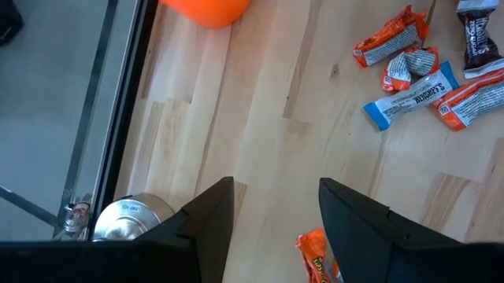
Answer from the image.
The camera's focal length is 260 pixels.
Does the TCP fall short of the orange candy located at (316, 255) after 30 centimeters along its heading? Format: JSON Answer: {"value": false}
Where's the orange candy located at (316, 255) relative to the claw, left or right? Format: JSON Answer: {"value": "right"}
